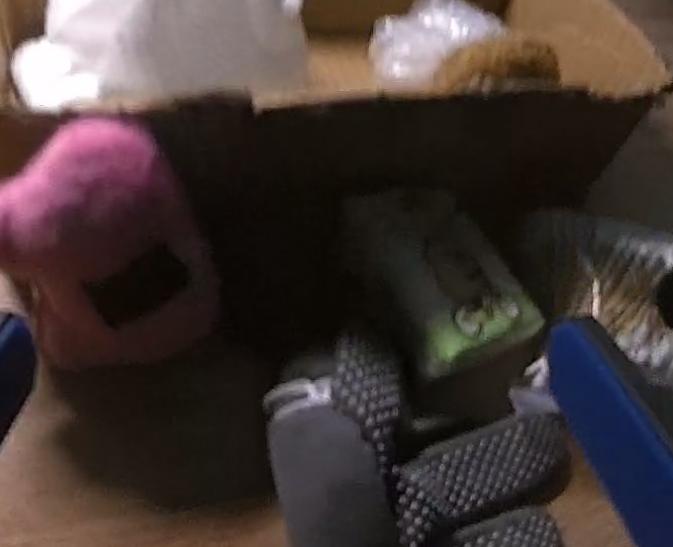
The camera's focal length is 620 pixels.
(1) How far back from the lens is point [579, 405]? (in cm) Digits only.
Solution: 10.7
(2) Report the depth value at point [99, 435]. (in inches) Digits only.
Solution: 6.4
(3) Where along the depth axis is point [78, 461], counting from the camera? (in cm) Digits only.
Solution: 15.6
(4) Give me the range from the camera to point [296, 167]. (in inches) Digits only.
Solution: 7.1
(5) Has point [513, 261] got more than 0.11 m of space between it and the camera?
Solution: yes
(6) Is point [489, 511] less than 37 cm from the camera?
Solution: yes
